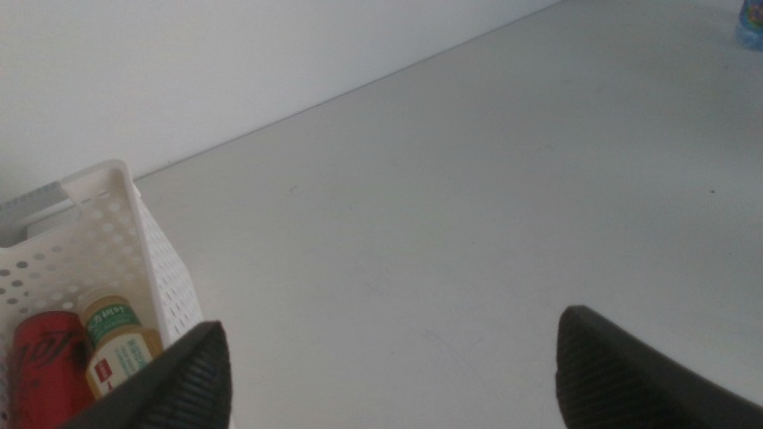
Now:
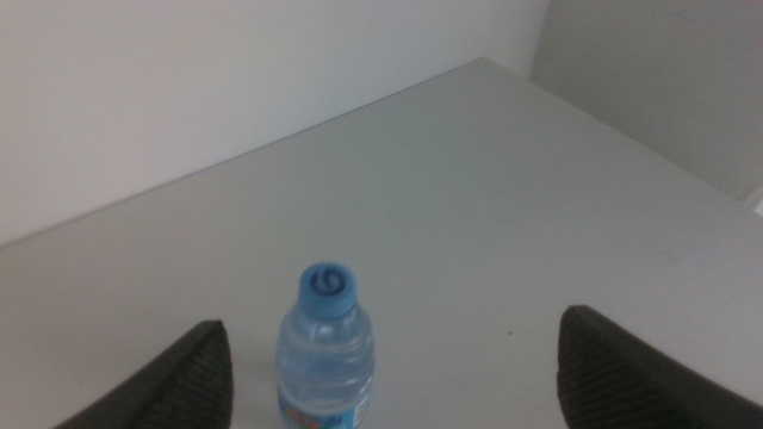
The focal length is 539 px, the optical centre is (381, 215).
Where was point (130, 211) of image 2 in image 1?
[362, 87]
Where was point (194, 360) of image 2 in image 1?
on the gripper
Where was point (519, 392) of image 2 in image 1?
[704, 227]
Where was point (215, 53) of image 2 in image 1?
out of view
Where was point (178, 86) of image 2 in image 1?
out of view
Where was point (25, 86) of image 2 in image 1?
out of view
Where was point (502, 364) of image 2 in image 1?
[690, 204]
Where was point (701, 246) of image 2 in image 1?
out of view
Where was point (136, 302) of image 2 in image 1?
[370, 151]
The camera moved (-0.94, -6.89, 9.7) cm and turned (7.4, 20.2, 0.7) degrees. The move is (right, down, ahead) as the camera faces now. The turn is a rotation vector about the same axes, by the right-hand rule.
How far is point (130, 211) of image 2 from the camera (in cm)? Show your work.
Match in image 1: (362, 87)
Lens distortion: small
With the camera's turn undone = (362, 87) rotated by (-7.4, -20.2, -0.7) degrees = (162, 154)
Disparity in y = 154 − 211 = -57 px
Pixels from centre = 154 − 215 = -61 px
Depth = (focal length × move down − pixels from centre × move ahead) / disparity = (539 × (-6.89) − (-61) × 9.7) / (-57) = (-3713.71 − (-591.7)) / (-57) = -3122.01 / (-57) = 54.8 cm
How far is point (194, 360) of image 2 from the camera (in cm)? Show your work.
Match in image 1: it moves with the camera, so can't triangulate
Depth ≈ 9.8 cm
